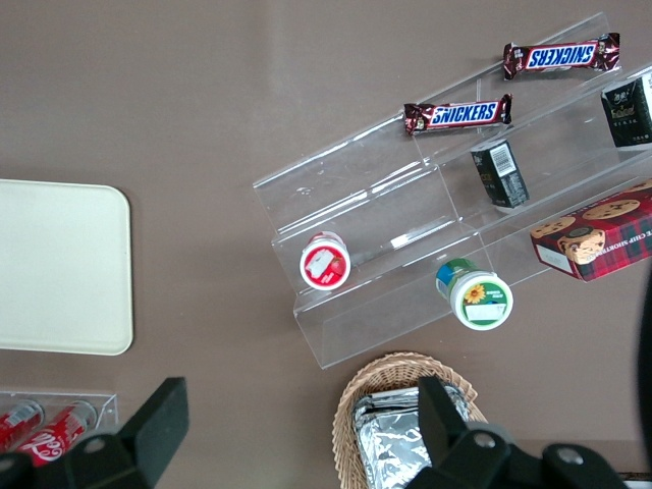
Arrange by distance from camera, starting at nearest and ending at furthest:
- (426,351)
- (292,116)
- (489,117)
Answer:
(489,117), (292,116), (426,351)

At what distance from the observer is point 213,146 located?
22.14 inches

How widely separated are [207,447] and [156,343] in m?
0.19

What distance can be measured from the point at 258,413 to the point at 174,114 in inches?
18.13

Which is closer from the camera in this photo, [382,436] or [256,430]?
[382,436]

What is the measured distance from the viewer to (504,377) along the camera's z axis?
0.62 metres

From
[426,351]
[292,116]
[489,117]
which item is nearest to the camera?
[489,117]

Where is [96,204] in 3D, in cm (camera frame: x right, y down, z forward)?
(-33.7, -5.3, 58.1)

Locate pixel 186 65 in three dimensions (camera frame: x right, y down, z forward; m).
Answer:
(-0.195, -0.236, 0.545)

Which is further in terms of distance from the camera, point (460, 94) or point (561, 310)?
point (561, 310)

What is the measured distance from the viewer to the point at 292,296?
606 millimetres

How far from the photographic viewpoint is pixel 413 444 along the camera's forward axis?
53.9 centimetres

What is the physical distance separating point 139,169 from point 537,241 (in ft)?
1.70

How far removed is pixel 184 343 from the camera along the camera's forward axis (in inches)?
24.28

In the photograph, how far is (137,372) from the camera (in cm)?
62.7

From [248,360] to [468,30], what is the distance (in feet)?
1.83

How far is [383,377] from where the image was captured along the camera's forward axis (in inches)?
23.90

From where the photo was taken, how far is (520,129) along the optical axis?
54.1 centimetres

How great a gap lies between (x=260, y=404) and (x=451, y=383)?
0.29 m

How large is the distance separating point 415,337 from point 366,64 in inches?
15.65

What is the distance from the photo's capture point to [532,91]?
0.54 meters

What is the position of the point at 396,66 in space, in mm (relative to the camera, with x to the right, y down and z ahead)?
(86, -234, 541)

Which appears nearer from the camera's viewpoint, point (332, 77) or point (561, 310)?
point (332, 77)
